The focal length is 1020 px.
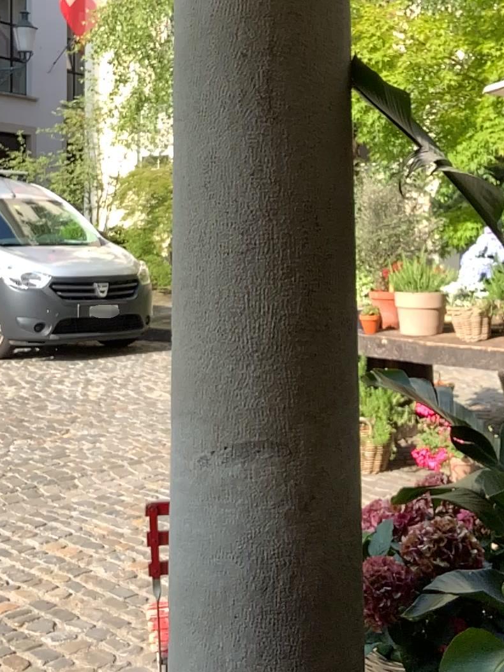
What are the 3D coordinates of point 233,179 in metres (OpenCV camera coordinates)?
(-0.03, -0.28, 1.85)

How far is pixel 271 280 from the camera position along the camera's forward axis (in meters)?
1.87

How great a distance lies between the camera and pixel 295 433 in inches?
74.9

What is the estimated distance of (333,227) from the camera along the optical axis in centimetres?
191

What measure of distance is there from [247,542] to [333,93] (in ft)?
2.79

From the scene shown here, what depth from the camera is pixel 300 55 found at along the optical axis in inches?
72.6

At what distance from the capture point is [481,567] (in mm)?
2390

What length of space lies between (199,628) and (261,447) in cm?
38

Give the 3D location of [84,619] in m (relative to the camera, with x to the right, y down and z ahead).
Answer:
(-0.59, 1.00, 3.71)

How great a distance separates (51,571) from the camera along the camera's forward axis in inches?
164

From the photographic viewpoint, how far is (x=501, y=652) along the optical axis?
176 cm

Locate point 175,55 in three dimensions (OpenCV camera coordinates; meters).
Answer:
(-0.14, -0.53, 1.91)

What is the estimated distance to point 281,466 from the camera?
1902 mm

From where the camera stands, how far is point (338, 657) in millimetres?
1997
